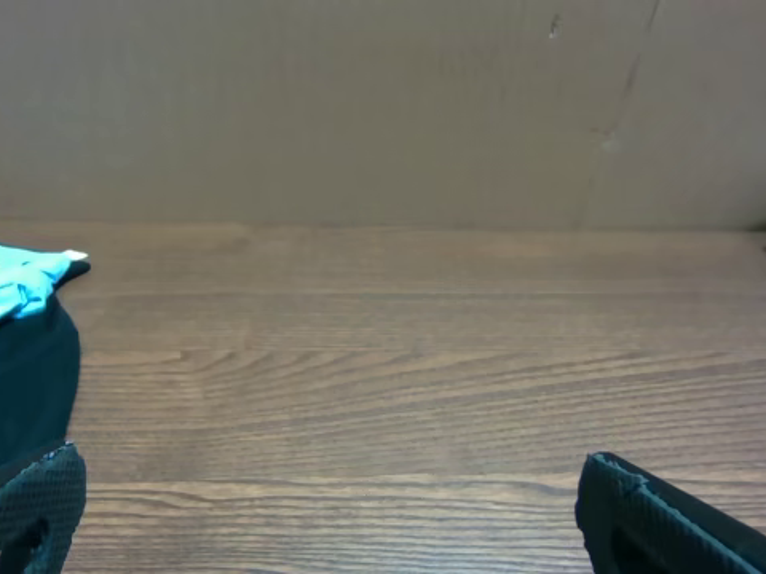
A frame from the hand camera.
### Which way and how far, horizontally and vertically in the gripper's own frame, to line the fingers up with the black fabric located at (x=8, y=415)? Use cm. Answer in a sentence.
The sideways and vertical offset from the gripper's axis to the black fabric located at (x=8, y=415) is 20.6cm left and 14.2cm down.

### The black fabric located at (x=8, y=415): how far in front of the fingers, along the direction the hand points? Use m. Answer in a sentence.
The remaining forward travel before the fingers are even with the black fabric located at (x=8, y=415) is 0.184m.

